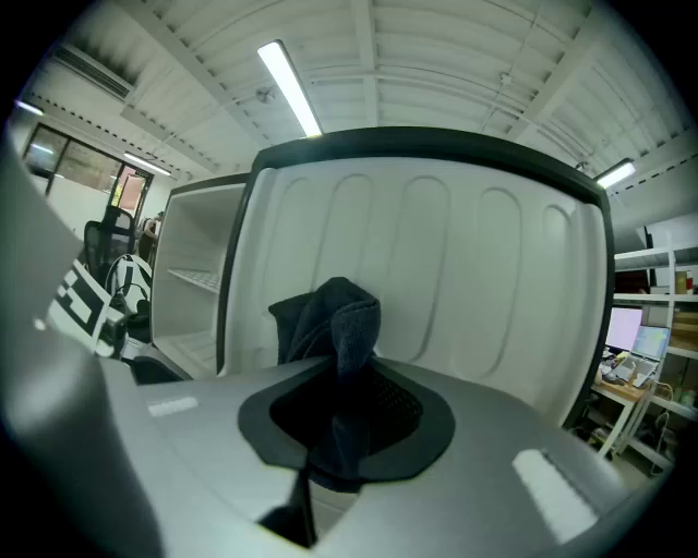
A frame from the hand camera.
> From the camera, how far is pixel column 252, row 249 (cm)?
15.2
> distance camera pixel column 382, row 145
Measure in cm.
11.7
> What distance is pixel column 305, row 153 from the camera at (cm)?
14.1
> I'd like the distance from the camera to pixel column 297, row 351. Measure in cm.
11.2
